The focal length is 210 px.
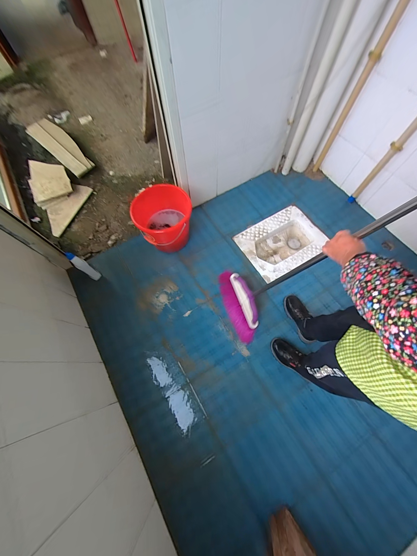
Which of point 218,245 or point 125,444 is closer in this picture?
point 125,444

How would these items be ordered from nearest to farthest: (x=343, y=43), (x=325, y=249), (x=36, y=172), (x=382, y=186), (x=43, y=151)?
(x=325, y=249) → (x=343, y=43) → (x=382, y=186) → (x=36, y=172) → (x=43, y=151)

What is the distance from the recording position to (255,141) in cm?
122.9

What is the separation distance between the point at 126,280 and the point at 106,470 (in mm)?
801

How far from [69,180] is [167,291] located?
1064 millimetres

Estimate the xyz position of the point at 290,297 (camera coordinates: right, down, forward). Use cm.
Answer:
(41.9, 9.8, 104.9)

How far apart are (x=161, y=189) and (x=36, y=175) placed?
99.7 centimetres

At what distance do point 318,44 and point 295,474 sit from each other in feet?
6.159

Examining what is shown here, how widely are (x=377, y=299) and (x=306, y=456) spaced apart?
0.898 meters

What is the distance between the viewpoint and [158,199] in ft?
3.486

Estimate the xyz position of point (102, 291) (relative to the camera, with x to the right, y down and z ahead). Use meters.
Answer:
(-0.603, 0.078, 1.167)

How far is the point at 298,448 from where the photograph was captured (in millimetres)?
860

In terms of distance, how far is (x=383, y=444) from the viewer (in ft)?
2.803

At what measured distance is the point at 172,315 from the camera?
108.5cm

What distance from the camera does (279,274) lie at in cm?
115.2

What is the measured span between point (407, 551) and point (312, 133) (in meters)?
1.963

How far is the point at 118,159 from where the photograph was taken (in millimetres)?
1537

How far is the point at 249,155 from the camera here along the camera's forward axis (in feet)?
4.257

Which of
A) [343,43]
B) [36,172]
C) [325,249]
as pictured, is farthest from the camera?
[36,172]

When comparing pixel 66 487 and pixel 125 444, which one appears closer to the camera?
pixel 66 487

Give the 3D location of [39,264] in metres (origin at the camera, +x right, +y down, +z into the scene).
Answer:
(-0.835, -0.065, 1.014)

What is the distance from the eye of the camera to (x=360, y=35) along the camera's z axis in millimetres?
889

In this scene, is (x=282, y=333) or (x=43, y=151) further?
(x=43, y=151)
